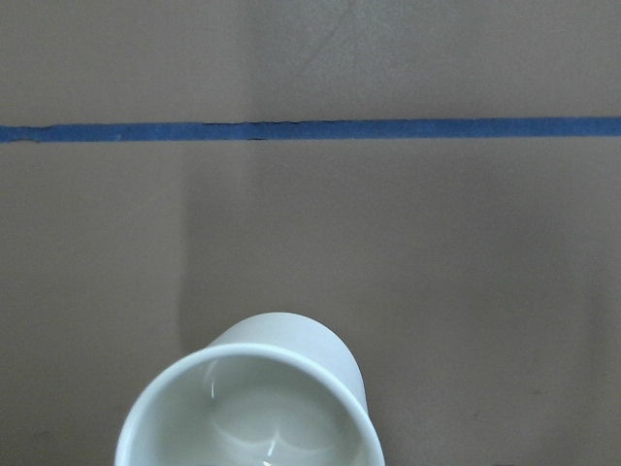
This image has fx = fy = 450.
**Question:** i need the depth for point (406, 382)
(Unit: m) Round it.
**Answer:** 0.24 m

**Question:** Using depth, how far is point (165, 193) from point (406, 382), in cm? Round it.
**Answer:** 17 cm

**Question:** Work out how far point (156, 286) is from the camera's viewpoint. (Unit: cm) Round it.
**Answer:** 25 cm

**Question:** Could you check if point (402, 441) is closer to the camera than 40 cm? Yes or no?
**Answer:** Yes

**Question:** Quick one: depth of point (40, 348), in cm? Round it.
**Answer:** 26 cm

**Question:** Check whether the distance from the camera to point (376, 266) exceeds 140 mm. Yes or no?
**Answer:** Yes

